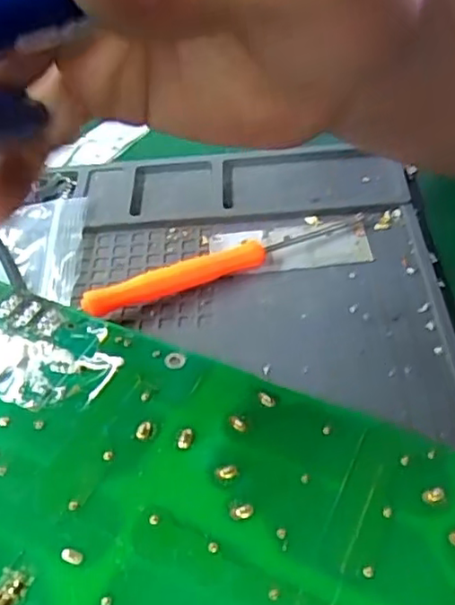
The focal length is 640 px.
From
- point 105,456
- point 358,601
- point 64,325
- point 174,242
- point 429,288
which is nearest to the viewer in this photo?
point 358,601

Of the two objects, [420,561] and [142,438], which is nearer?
[420,561]

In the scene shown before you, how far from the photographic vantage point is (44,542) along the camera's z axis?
153mm

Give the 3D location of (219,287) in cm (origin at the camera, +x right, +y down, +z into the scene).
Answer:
(-0.3, -0.6, 26.9)

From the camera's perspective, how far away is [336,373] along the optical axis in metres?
0.235

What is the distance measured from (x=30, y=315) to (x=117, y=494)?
0.072m

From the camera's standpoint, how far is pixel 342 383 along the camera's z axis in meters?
0.233

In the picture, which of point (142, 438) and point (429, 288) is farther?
point (429, 288)

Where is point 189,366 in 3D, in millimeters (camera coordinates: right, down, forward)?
(-11, 19, 192)

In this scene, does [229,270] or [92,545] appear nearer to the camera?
[92,545]

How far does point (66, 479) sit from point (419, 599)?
0.301 ft

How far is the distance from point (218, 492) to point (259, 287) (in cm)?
11.9

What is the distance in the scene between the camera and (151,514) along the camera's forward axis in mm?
159

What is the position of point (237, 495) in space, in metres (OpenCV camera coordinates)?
(0.003, 0.050, 0.163)

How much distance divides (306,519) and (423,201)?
18.8cm

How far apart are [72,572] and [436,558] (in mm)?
88

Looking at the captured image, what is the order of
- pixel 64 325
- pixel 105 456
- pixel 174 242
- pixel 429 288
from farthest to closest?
pixel 174 242, pixel 429 288, pixel 64 325, pixel 105 456

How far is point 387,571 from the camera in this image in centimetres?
15.0

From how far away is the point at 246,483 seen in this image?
0.165 metres

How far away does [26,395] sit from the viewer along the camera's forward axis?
7.23 inches

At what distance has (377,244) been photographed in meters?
0.281

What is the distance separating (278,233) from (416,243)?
6.0 centimetres

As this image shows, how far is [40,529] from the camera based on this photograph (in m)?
0.155
